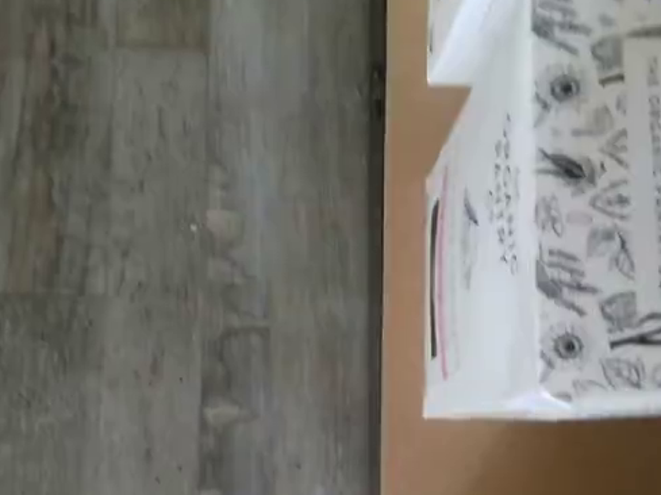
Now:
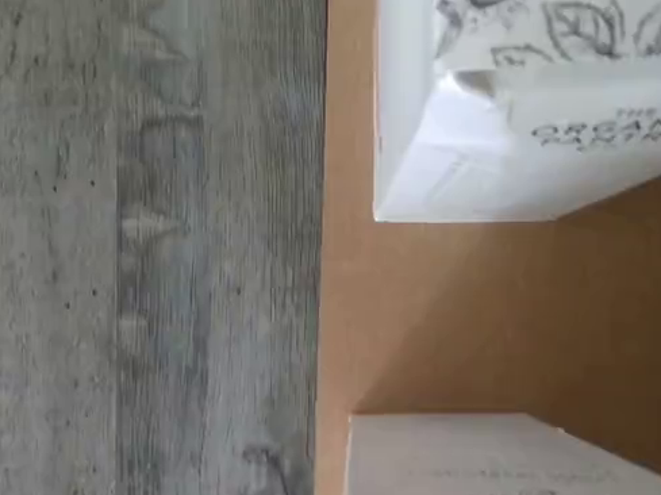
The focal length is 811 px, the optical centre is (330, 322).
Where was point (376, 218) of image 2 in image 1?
[424, 415]
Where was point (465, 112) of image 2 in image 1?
[550, 404]
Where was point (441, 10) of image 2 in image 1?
[541, 358]
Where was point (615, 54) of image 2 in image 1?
[641, 386]
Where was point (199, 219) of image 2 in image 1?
[266, 408]
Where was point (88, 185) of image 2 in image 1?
[178, 381]
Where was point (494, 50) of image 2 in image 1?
[573, 382]
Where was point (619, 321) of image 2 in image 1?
out of view
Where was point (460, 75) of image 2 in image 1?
[554, 393]
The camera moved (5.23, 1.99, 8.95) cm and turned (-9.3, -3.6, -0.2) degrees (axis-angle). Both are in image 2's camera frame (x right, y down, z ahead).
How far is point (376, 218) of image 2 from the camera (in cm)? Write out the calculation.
Match in image 1: (424, 415)
Lens distortion: small
Corrected for the turn = (424, 415) rotated by (9.3, 3.6, 0.2) degrees = (475, 284)
Parallax in x = 475 − 376 = 99 px
Pixels from centre = 475 − 330 = 145 px
Depth = (focal length × move right − pixels from centre × move ahead) ÷ parallax = (811 × 5.23 − 145 × 8.95) ÷ 99 = (4241.53 − 1297.75) ÷ 99 = 2943.78 ÷ 99 = 29.7 cm
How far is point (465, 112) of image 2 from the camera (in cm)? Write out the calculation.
Match in image 1: (550, 404)
Lens distortion: small
Corrected for the turn = (550, 404) rotated by (9.3, 3.6, 0.2) degrees = (605, 273)
Parallax in y = 273 − 112 = 161 px
Pixels from centre = 273 − 322 = -49 px
Depth = (focal length × move down − pixels from centre × move ahead) ÷ parallax = (811 × 1.99 − (-49) × 8.95) ÷ 161 = (1613.89 − (-438.55)) ÷ 161 = 2052.44 ÷ 161 = 12.7 cm
